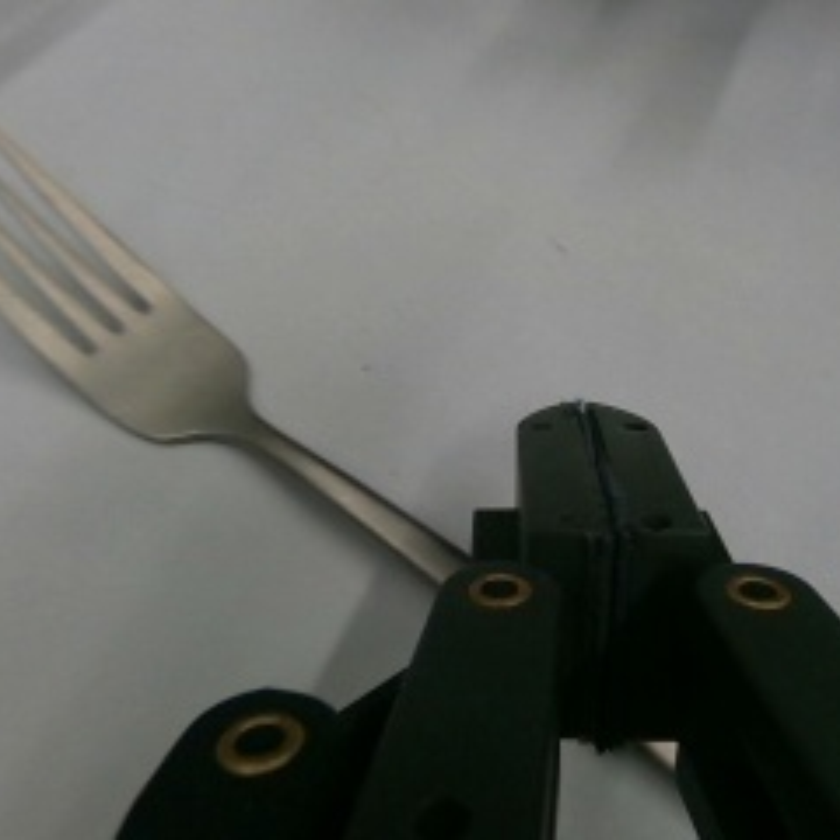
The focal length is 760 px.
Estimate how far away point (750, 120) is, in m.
0.187
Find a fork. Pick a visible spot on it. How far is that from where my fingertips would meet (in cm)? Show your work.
Where the fingertips would meet: at (579, 471), depth ≈ 11.4 cm
Fork: at (110, 323), depth ≈ 13.2 cm
Forward = object depth - fingertip depth = 13.2 - 11.4 = 1.8 cm
Right of the fingertips ≈ -8.0 cm
Down from the fingertips ≈ -2.4 cm
Distance = √(forward² + right² + down²) = √(1.8² + (-8.0)² + (-2.4)²) = 8.5 cm
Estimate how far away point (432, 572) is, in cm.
11.9
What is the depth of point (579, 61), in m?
0.190
